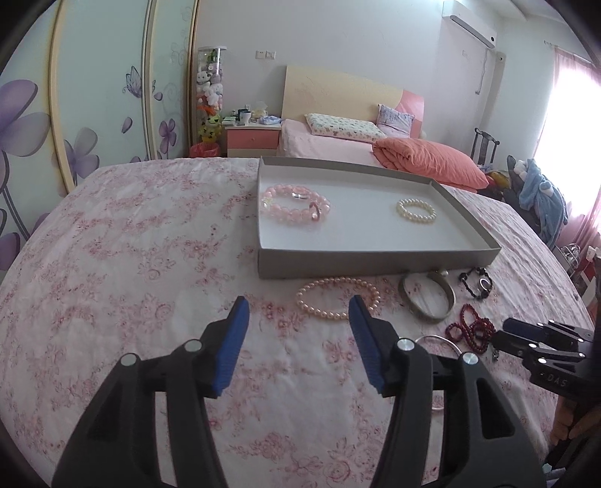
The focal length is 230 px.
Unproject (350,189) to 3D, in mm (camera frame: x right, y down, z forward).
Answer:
(79, -87, 347)

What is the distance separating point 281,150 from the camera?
162.7 cm

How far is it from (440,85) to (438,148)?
1.545 m

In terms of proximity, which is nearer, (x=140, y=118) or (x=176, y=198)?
(x=176, y=198)

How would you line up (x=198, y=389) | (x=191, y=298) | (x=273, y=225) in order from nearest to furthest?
(x=198, y=389) → (x=191, y=298) → (x=273, y=225)

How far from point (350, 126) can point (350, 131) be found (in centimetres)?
10.6

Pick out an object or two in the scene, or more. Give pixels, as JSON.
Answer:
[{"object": "peach pearl bracelet", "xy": [338, 298]}]

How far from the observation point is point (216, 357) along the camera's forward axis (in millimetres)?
71

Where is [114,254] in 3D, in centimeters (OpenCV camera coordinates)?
(-19.8, 1.0, 18.8)

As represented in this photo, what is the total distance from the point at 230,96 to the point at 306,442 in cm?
231.3

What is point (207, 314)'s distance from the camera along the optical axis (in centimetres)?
16.3

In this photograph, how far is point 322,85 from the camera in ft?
5.690

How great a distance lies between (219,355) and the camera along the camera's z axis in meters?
0.073

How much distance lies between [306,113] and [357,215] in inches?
78.35

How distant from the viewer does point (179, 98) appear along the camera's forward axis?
4.741 feet

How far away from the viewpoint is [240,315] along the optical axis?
0.102 metres

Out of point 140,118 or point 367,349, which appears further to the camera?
point 140,118

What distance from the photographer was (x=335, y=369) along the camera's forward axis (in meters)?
0.145
